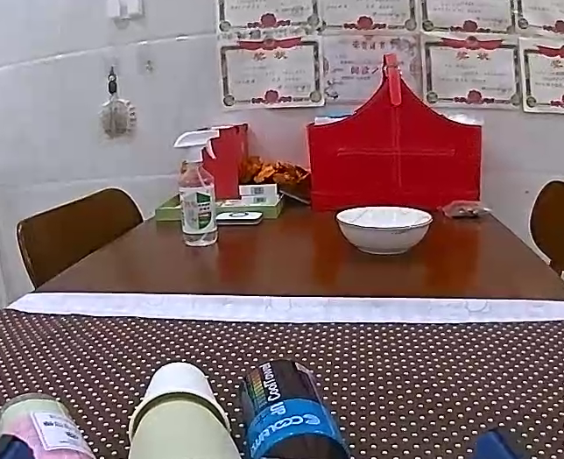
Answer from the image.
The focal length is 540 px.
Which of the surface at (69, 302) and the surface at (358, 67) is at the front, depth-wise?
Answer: The surface at (69, 302).
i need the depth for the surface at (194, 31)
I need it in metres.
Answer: Approximately 1.42 m.
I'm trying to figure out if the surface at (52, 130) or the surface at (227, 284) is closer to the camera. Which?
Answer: The surface at (227, 284).
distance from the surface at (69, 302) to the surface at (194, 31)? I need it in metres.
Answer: Approximately 0.96 m.
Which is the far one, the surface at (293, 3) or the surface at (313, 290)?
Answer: The surface at (293, 3).
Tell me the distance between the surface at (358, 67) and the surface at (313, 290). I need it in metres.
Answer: Approximately 0.85 m.
